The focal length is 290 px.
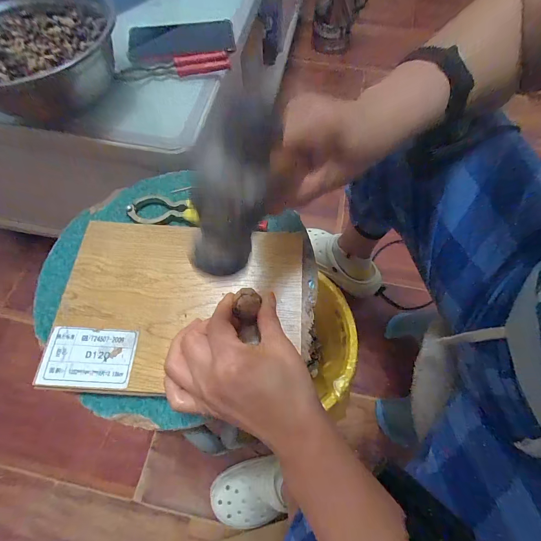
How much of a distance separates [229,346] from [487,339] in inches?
11.63

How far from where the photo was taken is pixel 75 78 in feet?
1.133

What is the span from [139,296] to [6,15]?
424 millimetres

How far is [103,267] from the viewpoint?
0.284 meters

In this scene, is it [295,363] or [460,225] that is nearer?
[295,363]

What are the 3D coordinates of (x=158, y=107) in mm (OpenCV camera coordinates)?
(-157, -227, 397)

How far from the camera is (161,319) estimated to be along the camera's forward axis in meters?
0.266

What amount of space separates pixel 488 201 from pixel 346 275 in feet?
1.206

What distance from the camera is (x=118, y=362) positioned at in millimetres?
251

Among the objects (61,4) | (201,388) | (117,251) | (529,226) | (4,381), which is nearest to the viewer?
(201,388)

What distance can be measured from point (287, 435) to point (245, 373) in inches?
2.03

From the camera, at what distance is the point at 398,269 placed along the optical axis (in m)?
0.773

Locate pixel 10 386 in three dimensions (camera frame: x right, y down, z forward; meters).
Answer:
(-0.626, 0.278, 0.687)

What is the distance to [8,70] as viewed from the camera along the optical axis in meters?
0.317

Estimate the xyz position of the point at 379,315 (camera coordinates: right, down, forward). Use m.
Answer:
(0.278, 0.116, 0.729)

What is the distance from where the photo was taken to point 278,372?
0.661 ft

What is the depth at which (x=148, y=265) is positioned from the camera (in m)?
0.286

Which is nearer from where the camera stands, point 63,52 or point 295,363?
point 295,363

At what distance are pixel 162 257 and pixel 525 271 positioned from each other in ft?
1.317

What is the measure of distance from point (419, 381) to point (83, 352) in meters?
0.460

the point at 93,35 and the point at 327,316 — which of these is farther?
the point at 327,316

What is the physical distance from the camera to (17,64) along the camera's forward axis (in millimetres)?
315

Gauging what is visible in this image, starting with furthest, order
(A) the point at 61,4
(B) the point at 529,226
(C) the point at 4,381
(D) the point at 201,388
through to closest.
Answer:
(C) the point at 4,381 > (A) the point at 61,4 > (B) the point at 529,226 > (D) the point at 201,388
